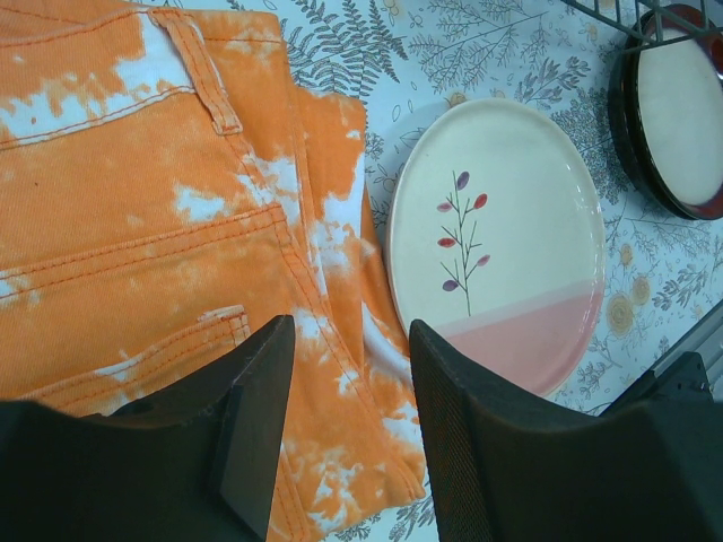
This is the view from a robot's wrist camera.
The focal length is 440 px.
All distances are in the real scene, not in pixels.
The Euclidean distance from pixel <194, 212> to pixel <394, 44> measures 19 centimeters.
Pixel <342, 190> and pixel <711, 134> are 43 centimeters apart.
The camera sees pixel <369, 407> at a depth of 24 centimeters.
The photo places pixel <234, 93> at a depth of 22 centimeters.
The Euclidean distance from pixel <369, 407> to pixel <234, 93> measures 18 centimeters.
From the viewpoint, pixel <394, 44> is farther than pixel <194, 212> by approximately 10 centimeters.
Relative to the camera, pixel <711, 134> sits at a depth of 44 centimeters.
